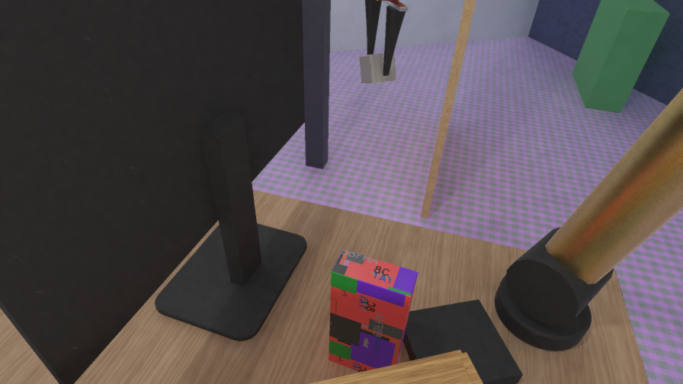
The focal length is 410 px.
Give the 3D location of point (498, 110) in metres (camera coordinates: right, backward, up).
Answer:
(0.990, -2.607, 0.518)

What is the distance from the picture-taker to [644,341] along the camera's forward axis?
1332mm

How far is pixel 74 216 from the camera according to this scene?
1.125ft

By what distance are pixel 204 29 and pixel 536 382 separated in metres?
0.60

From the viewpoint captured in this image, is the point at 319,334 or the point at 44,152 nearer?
the point at 44,152

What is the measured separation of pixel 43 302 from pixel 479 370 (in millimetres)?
484

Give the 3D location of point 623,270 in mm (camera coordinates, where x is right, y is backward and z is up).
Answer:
(1072, -1571, -300)

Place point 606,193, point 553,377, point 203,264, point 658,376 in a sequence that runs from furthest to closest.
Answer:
point 658,376 → point 203,264 → point 553,377 → point 606,193

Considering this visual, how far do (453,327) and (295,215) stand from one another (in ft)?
1.16

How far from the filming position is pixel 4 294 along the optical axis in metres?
0.30

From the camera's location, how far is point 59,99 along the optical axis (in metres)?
0.31

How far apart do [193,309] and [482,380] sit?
0.41 metres

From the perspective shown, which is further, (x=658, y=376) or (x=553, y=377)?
(x=658, y=376)

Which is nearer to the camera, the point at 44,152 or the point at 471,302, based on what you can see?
the point at 44,152

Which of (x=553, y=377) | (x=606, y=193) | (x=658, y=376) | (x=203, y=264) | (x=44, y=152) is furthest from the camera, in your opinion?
(x=658, y=376)

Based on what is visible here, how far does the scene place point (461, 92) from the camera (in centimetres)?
279.5

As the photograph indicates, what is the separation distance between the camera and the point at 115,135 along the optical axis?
1.196ft

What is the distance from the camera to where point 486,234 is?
170.4 centimetres

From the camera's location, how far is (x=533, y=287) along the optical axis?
55.1 centimetres

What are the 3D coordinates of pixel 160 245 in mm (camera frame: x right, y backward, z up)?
(-202, -461, -60)

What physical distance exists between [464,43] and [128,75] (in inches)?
45.74

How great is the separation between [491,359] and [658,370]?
3.590 feet

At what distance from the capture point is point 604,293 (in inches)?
26.27
